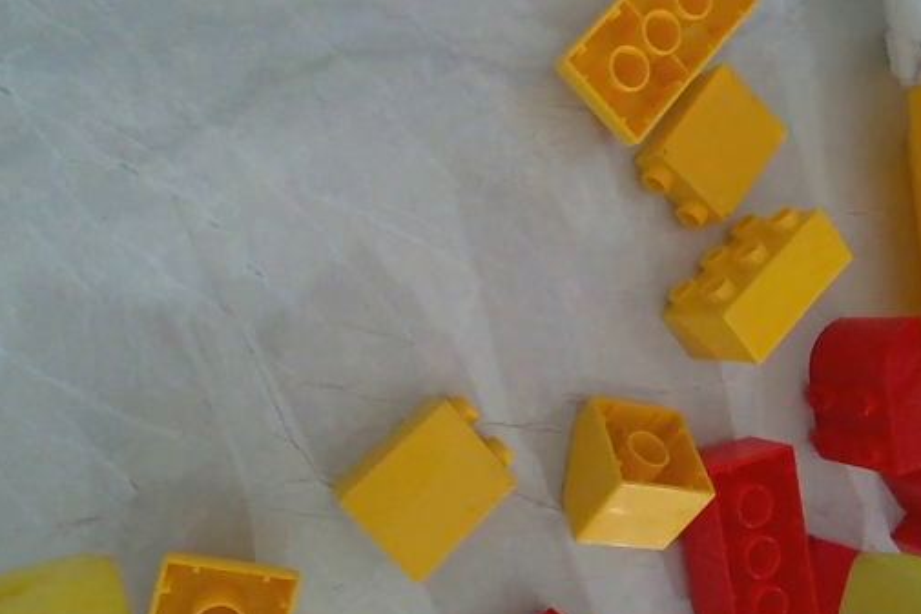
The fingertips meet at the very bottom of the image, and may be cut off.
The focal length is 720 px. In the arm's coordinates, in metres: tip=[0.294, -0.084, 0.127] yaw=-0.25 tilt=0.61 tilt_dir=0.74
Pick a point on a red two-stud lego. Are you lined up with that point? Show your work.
Red two-stud lego: at (872, 396)
Spot straight below the gripper: (347, 474)
Offset right in the picture ≈ 0.160 m
Offset up in the picture ≈ 0.015 m
Picture right, in the arm's axes = (cos(yaw), sin(yaw)) = (cos(-0.25), sin(-0.25)) = (0.969, -0.247)
Picture up, in the arm's axes = (-sin(yaw), cos(yaw)) = (0.247, 0.969)
Move = offset right · picture right + offset up · picture up = 0.160 · (0.969, -0.247) + 0.015 · (0.247, 0.969) = (0.159, -0.025) m
Goal = tip + move = (0.294, -0.084) + (0.159, -0.025) = (0.453, -0.109) m
Length of the move = √(0.159² + (-0.025)²) = 0.161 m
Lined up (within 0.02 m)? 0.161 ≥ 0.02, so no
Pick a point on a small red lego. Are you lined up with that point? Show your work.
Small red lego: at (746, 547)
Spot straight below the gripper: (347, 474)
Offset right in the picture ≈ 0.117 m
Offset up in the picture ≈ -0.028 m
Picture right, in the arm's axes = (cos(yaw), sin(yaw)) = (cos(-0.25), sin(-0.25)) = (0.969, -0.247)
Picture up, in the arm's axes = (-sin(yaw), cos(yaw)) = (0.247, 0.969)
Move = offset right · picture right + offset up · picture up = 0.117 · (0.969, -0.247) + (-0.028) · (0.247, 0.969) = (0.106, -0.056) m
Goal = tip + move = (0.294, -0.084) + (0.106, -0.056) = (0.400, -0.140) m
Length of the move = √(0.106² + (-0.056)²) = 0.120 m
Lined up (within 0.02 m)? 0.120 ≥ 0.02, so no
